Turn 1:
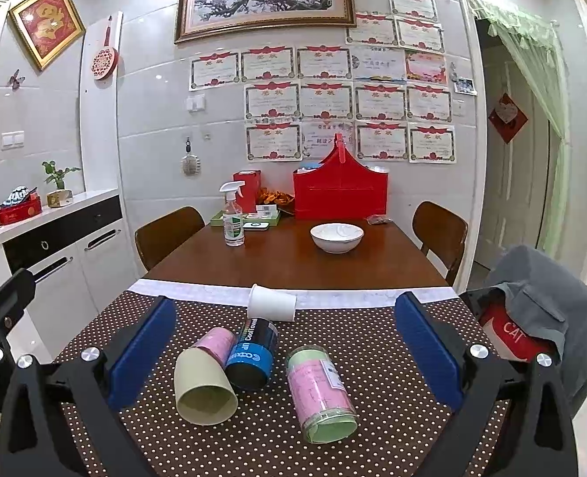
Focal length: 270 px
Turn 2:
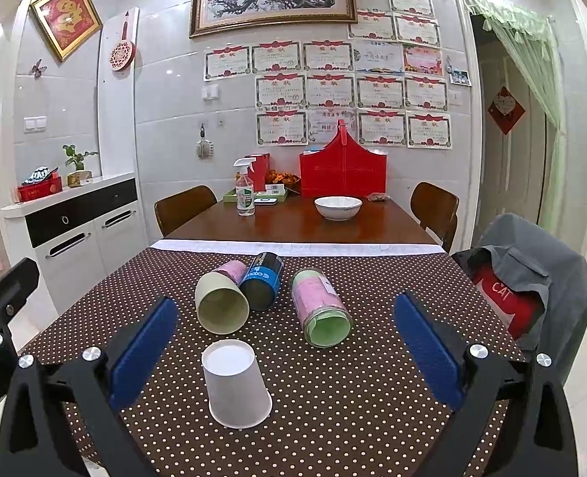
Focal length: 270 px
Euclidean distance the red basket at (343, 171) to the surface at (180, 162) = 96.7 cm.
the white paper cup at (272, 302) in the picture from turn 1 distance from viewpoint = 50.5 cm.
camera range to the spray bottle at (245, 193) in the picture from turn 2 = 98.7 cm.
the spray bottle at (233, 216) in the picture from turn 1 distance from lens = 88.4 cm.
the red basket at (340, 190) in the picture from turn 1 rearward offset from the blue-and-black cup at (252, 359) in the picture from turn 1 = 78.8 cm.
